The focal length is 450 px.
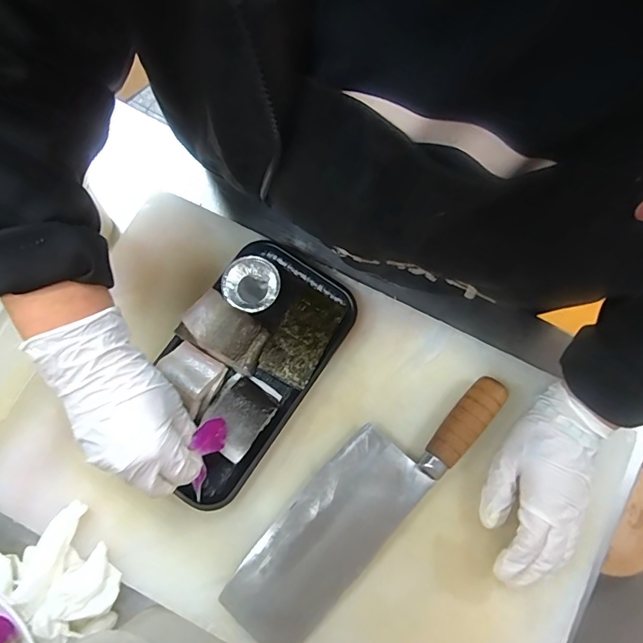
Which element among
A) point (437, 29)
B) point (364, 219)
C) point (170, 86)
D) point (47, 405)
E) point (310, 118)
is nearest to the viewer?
point (437, 29)

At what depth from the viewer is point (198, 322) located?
40.2 cm

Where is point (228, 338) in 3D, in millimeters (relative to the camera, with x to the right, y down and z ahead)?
(-86, 16, 400)

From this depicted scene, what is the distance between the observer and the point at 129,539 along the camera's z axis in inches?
15.17

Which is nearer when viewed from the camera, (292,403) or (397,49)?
(397,49)

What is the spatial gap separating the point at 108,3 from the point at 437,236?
201 mm

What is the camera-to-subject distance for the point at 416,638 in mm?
380

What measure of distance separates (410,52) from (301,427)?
320 millimetres

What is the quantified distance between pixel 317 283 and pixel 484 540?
0.927 feet

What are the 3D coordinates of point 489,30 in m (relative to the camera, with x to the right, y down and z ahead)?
(0.063, -0.109, 0.176)

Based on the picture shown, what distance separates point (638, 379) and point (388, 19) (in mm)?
314

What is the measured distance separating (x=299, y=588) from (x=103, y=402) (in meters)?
0.238

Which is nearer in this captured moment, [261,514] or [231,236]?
[261,514]

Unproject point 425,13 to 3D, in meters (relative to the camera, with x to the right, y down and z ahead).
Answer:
(0.039, -0.118, 0.178)

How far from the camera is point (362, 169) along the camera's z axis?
0.743ft

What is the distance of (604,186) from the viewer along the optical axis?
194 mm

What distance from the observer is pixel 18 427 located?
0.407 metres

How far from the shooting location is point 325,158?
23.4 centimetres

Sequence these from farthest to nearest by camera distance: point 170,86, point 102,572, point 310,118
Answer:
point 102,572 > point 170,86 > point 310,118

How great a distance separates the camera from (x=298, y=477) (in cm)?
40.7

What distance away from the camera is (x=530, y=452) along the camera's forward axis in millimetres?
378

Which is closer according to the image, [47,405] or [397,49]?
[397,49]

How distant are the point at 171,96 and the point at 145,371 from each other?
0.188 meters
